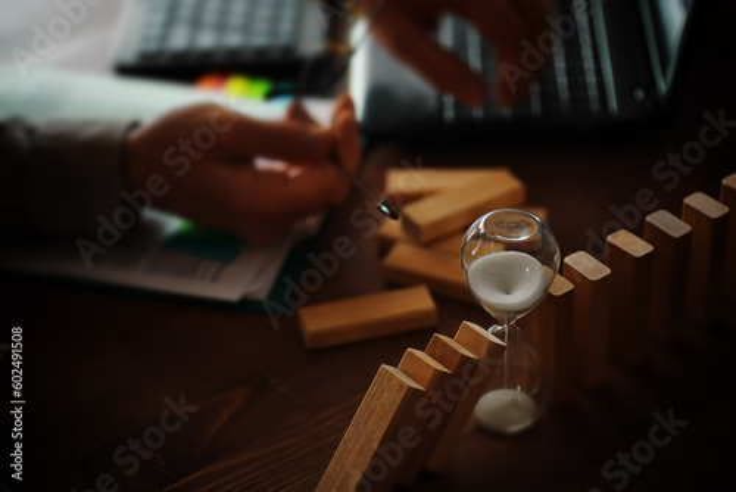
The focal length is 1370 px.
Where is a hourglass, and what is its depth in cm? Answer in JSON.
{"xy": [508, 298], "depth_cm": 56.6}
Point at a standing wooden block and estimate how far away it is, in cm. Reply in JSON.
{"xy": [473, 388], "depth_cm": 57.5}
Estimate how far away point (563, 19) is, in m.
0.858
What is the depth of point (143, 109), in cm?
84.3
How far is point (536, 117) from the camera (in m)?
0.784
